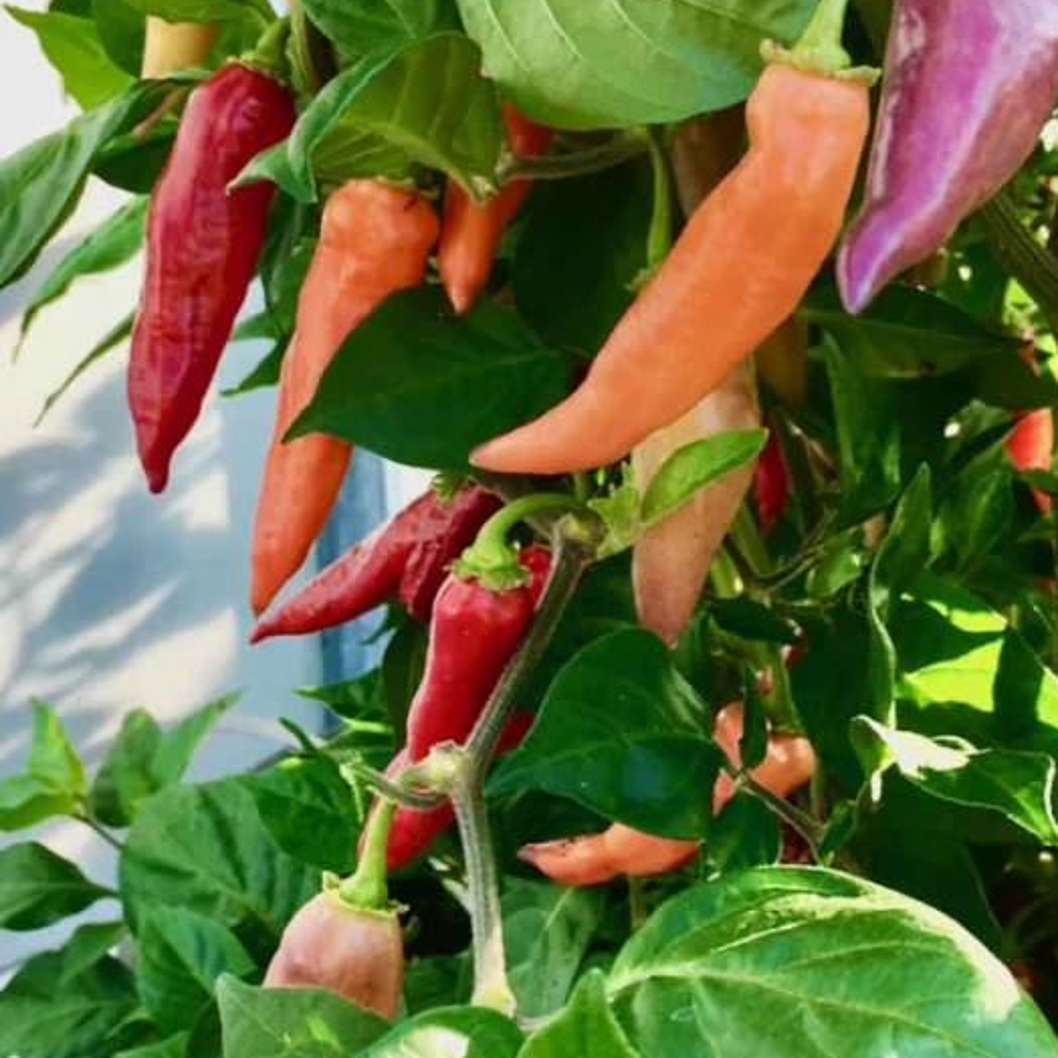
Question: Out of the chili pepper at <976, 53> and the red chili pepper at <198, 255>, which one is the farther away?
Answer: the red chili pepper

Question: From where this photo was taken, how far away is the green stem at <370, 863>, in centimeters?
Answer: about 45.5 centimeters

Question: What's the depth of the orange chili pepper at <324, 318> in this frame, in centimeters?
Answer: about 45.2 centimeters

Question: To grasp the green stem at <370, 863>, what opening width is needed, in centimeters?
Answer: about 0.5 centimeters

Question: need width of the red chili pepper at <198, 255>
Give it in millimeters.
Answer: about 21 millimeters

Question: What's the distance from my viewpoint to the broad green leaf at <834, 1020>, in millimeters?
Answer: about 360 millimeters

